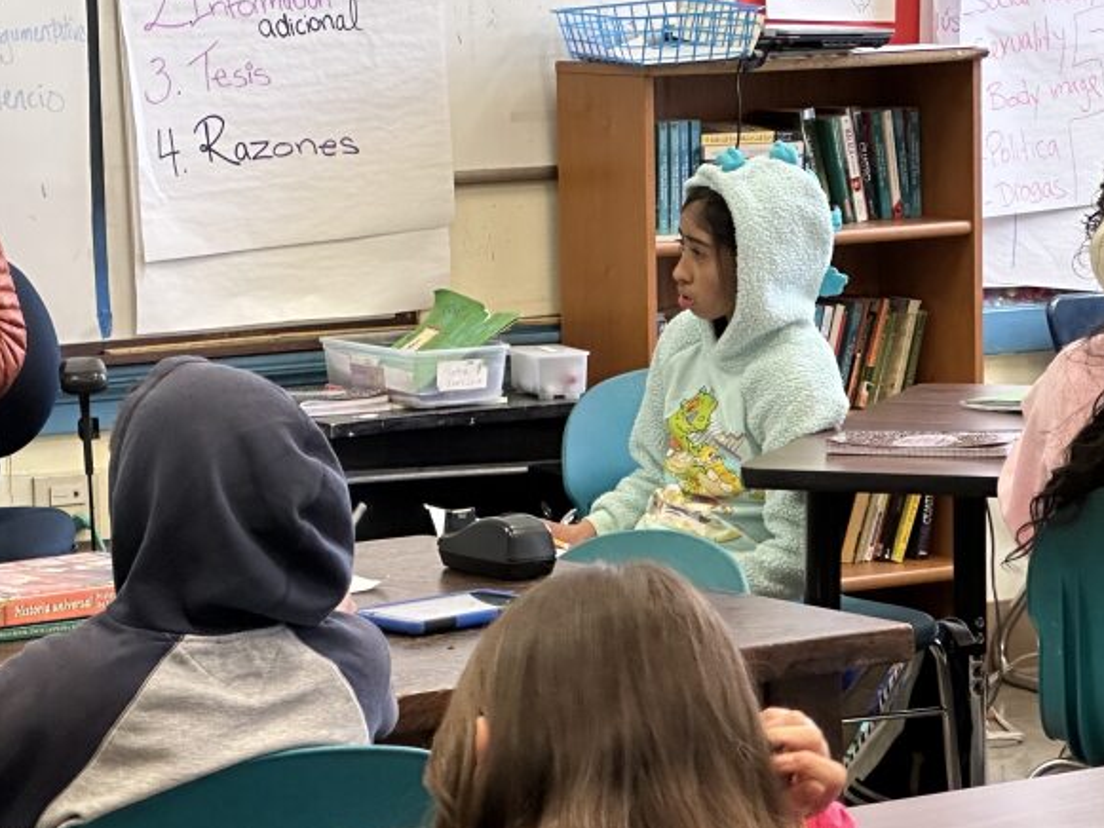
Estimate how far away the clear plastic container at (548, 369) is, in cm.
489.5
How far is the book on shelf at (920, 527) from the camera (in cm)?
522.3
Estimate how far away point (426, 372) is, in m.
4.85
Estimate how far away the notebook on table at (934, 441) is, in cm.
379.5
